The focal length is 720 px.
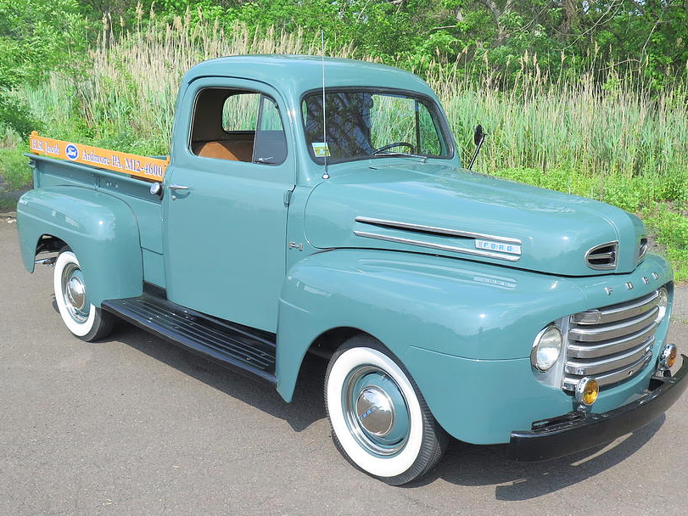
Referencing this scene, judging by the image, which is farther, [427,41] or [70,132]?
[427,41]

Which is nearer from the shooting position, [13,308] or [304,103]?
[304,103]

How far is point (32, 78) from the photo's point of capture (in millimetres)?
10968

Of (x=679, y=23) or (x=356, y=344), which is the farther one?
(x=679, y=23)

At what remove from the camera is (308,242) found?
3.75m

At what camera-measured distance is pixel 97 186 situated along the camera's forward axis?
5235mm

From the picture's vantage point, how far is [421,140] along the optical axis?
4542 mm

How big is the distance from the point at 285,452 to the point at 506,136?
22.0 ft

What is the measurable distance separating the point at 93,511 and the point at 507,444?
70.2 inches

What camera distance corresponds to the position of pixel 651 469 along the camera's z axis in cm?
346

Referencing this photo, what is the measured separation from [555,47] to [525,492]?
13.5 metres

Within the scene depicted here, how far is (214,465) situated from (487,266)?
1.63 meters

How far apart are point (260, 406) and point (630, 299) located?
6.99 feet

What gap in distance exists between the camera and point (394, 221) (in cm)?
347

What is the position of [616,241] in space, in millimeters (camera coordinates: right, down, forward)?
(1222, -74, 3211)

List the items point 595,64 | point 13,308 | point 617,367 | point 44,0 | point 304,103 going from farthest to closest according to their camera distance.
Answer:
point 595,64 → point 44,0 → point 13,308 → point 304,103 → point 617,367

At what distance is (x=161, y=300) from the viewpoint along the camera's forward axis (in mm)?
4787

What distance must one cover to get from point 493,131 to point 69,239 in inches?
242

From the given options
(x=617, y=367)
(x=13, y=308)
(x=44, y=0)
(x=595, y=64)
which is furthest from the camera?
(x=595, y=64)

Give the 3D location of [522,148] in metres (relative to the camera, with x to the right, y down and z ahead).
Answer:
(2.34, -1.43, 9.35)

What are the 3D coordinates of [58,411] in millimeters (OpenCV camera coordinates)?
(-1614, 868, 4089)

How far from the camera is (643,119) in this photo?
921 centimetres

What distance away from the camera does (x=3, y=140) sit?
45.6 feet
